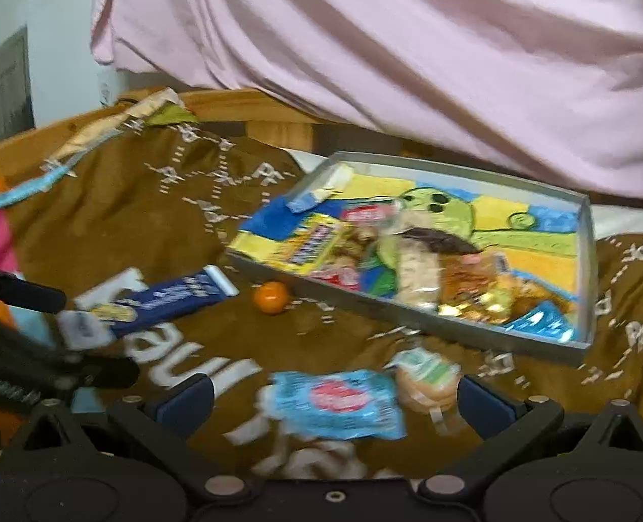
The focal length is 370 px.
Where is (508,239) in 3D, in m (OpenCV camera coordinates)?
(0.211, -0.027, 0.387)

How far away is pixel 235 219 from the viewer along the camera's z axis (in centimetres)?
46.0

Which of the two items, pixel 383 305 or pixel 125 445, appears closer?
pixel 125 445

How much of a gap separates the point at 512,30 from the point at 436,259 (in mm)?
360

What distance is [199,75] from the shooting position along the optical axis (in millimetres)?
630

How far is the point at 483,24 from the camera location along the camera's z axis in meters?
0.413

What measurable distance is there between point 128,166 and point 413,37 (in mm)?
409

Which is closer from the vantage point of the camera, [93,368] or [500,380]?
[93,368]

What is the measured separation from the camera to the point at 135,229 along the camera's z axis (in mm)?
379

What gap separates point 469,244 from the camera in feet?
1.164

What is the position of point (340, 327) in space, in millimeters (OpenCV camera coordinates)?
(17, 60, 334)

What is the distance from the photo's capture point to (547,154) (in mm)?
408

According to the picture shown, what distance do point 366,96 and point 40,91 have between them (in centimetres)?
109.3

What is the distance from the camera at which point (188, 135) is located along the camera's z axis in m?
0.495

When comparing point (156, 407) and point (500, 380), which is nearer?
point (156, 407)

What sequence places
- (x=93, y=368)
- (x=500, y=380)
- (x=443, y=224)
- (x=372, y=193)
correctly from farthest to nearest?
(x=372, y=193), (x=443, y=224), (x=500, y=380), (x=93, y=368)

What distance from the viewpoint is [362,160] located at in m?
0.535

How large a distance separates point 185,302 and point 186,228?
103 mm

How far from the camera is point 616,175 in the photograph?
0.380 metres

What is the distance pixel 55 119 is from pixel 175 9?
63.7cm

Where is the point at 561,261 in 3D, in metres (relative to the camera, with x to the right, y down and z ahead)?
(0.256, -0.004, 0.344)

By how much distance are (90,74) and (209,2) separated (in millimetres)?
458

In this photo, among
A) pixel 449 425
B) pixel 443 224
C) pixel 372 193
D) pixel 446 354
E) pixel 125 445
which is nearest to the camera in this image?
pixel 125 445
